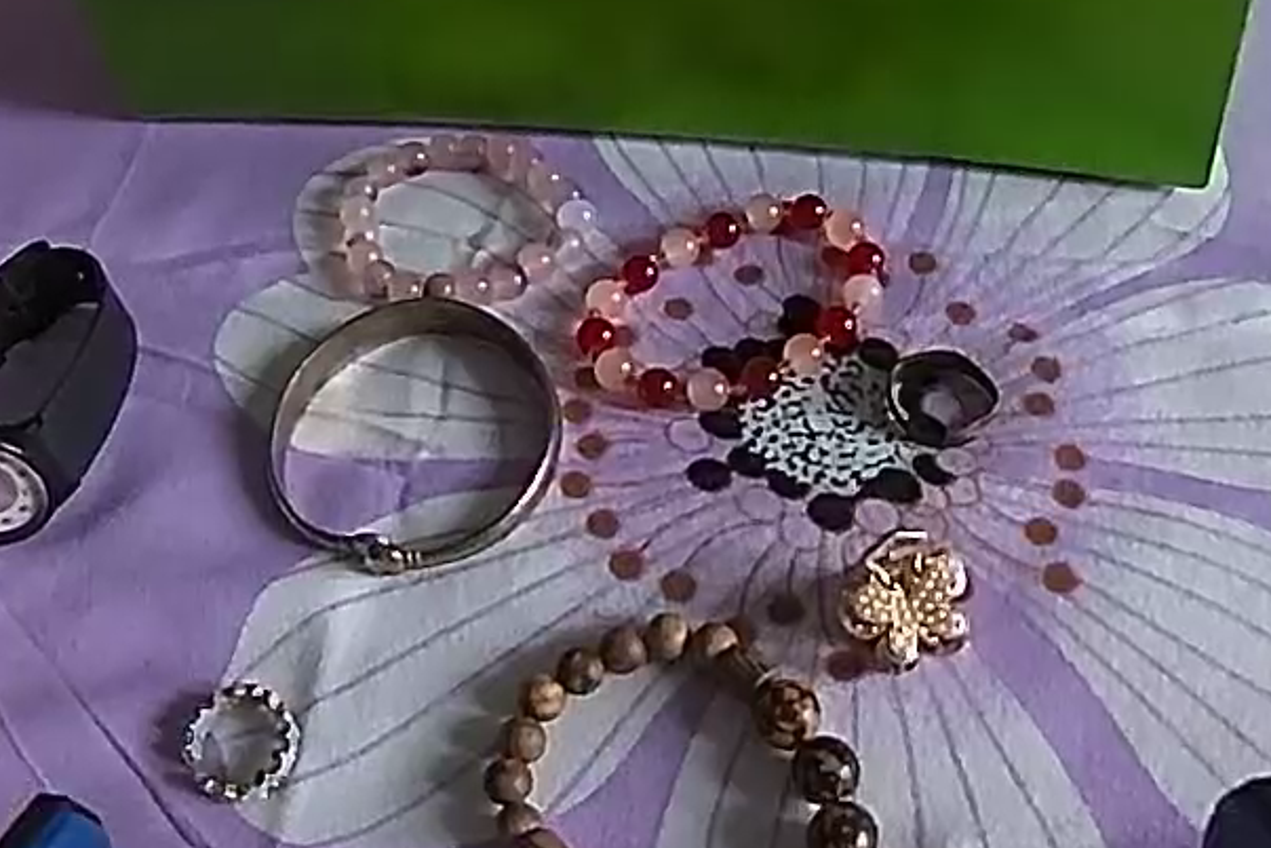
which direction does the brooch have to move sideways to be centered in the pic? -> left
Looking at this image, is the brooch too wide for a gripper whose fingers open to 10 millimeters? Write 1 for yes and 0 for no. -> 1
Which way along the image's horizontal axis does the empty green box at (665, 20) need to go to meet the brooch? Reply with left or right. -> right
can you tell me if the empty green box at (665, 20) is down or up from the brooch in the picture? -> up
